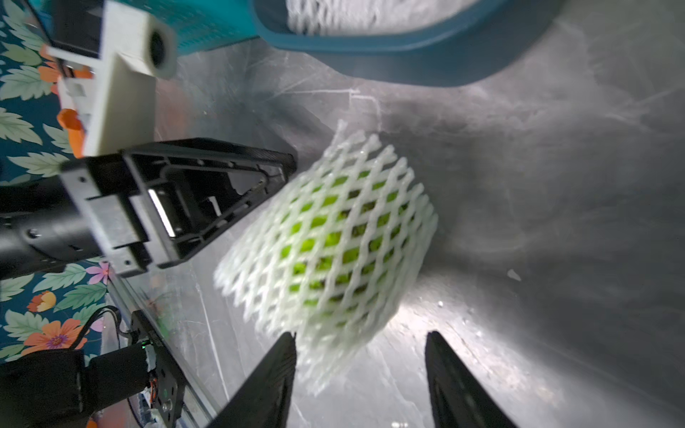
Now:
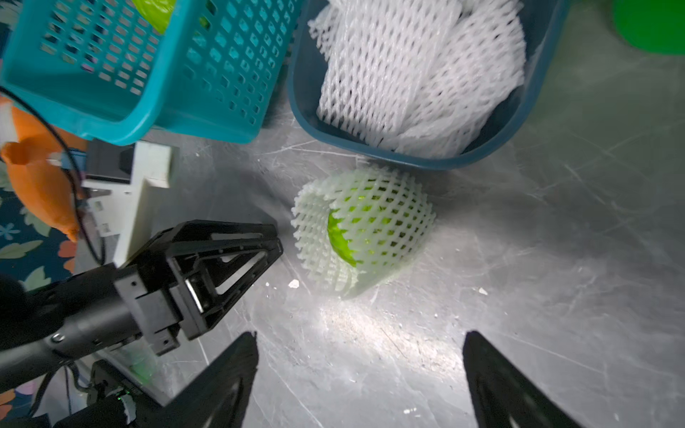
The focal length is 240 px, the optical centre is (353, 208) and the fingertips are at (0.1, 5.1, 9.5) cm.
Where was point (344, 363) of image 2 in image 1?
[328, 351]
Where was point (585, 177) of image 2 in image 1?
out of view
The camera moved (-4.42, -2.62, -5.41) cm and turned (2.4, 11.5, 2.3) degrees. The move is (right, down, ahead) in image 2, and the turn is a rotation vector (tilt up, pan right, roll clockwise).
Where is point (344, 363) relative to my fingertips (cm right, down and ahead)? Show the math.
Same point in image 1: (328, 351)
Lens distortion: small
With the camera's turn undone = (328, 351) rotated by (-2.4, -11.5, -2.3) degrees = (283, 373)
Parallax in x = 283 − 344 = -61 px
Pixels from centre = 283 − 353 = -70 px
Depth = (focal length × move right − pixels from centre × move ahead) ÷ parallax = (240 × (-4.42) − (-70) × (-5.41)) ÷ (-61) = (-1060.8 − 378.7) ÷ (-61) = -1439.5 ÷ (-61) = 23.6 cm
Right of the camera ≈ -0.9 cm
Down from the camera ≈ 14.2 cm
Offset = (right, down, depth) − fingertips = (-0.9, 14.2, 23.6) − (0.1, 5.1, 9.5) = (-1.0, 9.1, 14.1) cm
Would closing now pinch that exact spot? no
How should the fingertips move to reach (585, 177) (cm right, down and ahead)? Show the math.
Same point in image 1: out of view, so can't triangulate
Estimated depth ≈ 16.4 cm
Right of the camera = (x − centre x) × depth ÷ focal length = (585 − 353) × 16.4 ÷ 240 = 15.9 cm
Down from the camera = (y − centre y) × depth ÷ focal length = (177 − 208) × 16.4 ÷ 240 = -2.1 cm
Offset = (right, down, depth) − fingertips = (15.9, -2.1, 16.4) − (0.1, 5.1, 9.5) = (15.8, -7.2, 6.9) cm
Would closing now pinch that exact spot? no
